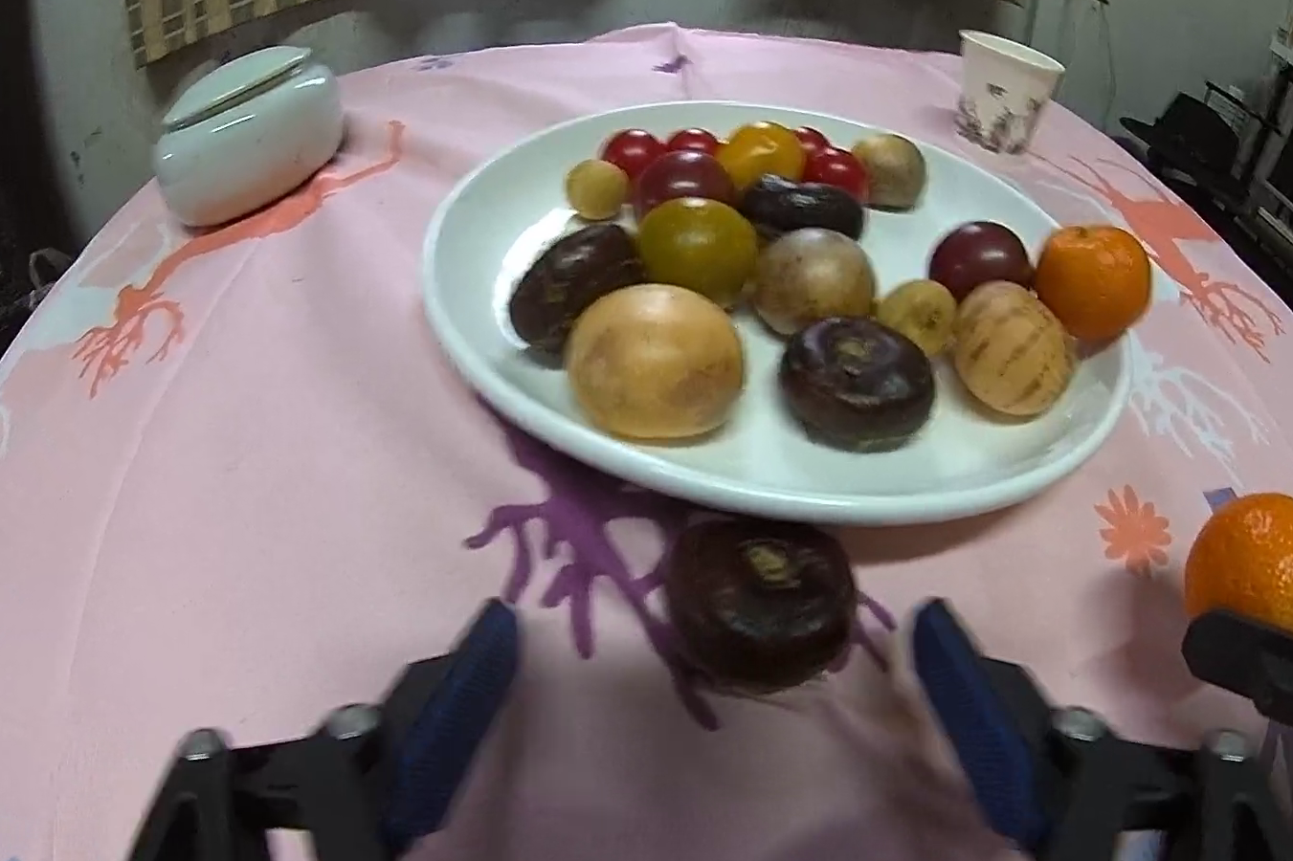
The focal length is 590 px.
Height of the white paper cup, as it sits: 7.4 centimetres.
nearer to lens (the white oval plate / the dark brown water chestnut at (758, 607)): The dark brown water chestnut.
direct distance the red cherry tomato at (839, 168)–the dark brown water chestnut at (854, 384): 13.6 centimetres.
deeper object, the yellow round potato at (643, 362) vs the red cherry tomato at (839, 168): The red cherry tomato.
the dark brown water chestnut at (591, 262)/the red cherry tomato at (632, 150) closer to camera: The dark brown water chestnut.
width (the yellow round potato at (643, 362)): 4.4 centimetres.
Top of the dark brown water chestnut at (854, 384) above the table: 2.6 centimetres.
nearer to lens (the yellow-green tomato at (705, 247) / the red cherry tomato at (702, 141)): The yellow-green tomato.
